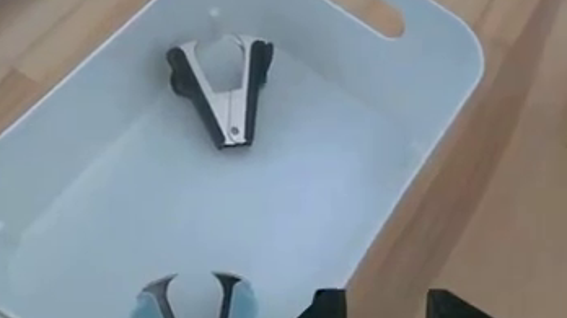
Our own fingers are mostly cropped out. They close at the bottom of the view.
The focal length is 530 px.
The white tray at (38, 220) is located 19.5 cm from the end effector's fingertips.
